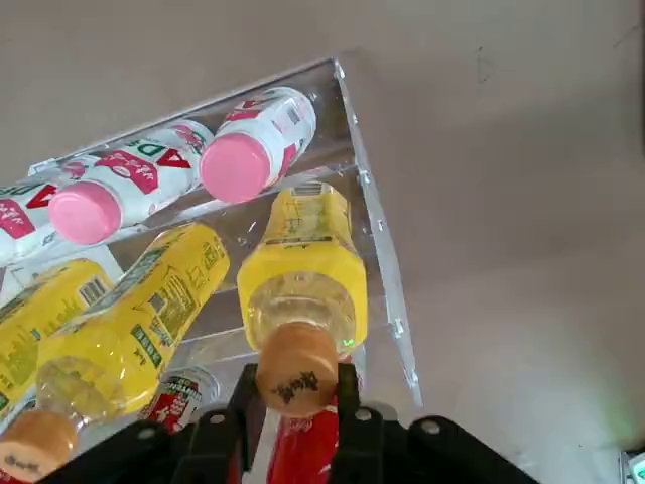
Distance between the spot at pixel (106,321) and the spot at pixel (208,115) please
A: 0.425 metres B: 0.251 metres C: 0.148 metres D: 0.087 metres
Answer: B
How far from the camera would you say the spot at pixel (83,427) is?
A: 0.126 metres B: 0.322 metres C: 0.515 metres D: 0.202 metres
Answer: D
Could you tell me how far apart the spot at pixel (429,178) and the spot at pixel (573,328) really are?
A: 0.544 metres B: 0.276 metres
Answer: B
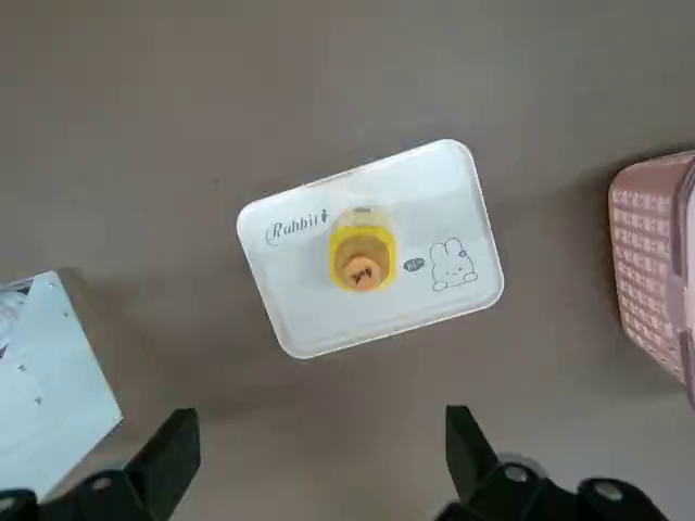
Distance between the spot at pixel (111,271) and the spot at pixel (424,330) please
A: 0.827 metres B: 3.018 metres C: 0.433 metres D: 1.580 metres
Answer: C
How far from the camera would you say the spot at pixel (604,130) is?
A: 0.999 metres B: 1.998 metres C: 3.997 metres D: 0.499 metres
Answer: D
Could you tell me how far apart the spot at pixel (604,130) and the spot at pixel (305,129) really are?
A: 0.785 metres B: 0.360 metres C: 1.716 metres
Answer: B
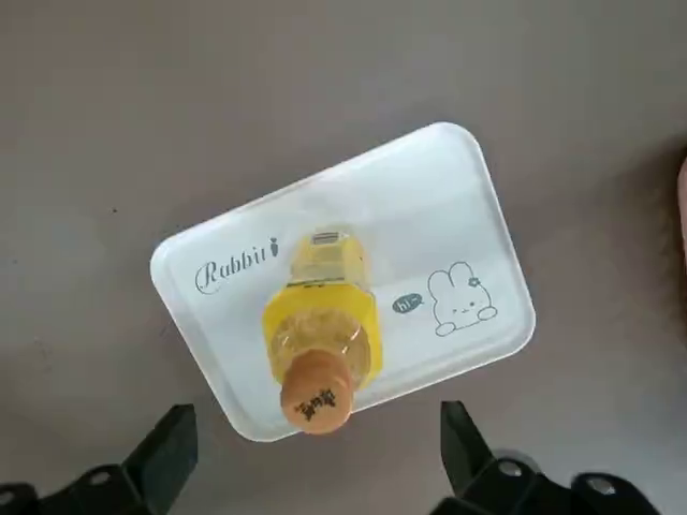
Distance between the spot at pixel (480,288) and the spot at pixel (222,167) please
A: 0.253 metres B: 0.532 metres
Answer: A
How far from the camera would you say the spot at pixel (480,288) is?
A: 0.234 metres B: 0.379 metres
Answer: B
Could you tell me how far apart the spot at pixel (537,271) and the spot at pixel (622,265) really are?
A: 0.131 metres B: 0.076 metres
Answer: B
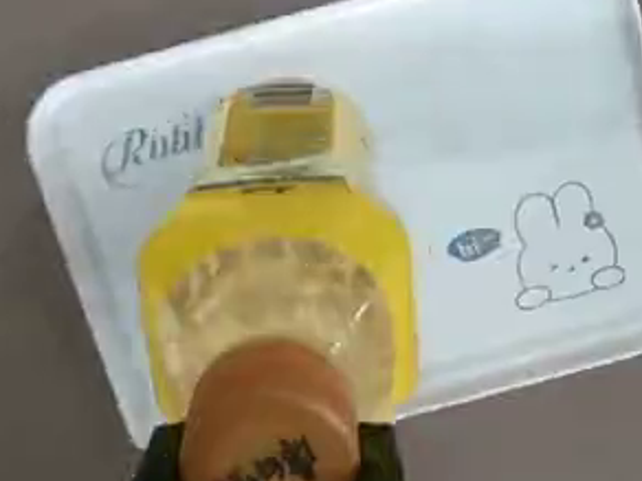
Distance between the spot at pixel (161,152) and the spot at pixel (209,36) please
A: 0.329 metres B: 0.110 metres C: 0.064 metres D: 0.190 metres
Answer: C
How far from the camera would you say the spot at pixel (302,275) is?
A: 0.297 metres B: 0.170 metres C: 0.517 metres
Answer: B
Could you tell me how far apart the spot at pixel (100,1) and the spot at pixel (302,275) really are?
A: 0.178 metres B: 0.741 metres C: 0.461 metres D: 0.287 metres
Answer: D
